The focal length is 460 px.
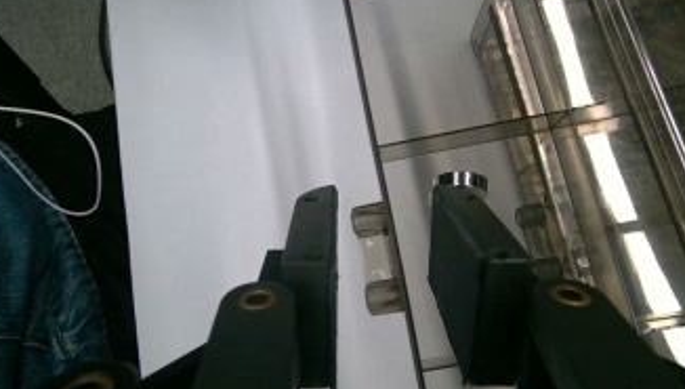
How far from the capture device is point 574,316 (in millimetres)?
64

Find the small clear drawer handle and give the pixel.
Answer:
[375,255]

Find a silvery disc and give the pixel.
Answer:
(463, 181)

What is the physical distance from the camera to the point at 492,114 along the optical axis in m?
0.240

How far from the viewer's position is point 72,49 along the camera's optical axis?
3.408ft

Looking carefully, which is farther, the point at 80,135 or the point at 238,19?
the point at 80,135

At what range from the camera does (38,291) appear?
0.945 feet

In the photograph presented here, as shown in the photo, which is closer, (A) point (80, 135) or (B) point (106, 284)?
(B) point (106, 284)

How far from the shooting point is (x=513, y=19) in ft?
0.637

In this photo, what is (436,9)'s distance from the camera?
0.836 ft

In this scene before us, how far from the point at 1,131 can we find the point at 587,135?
16.77 inches

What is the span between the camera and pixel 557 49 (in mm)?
167

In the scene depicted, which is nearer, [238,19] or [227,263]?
[227,263]

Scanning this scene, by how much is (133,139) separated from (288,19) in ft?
0.357

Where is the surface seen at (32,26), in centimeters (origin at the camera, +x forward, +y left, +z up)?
(106.0, 72.3, 39.3)

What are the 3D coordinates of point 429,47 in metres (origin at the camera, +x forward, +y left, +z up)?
(0.250, -0.048, 0.081)

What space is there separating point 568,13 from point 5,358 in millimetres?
323

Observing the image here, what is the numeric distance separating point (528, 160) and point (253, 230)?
138 mm

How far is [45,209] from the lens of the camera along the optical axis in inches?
12.81
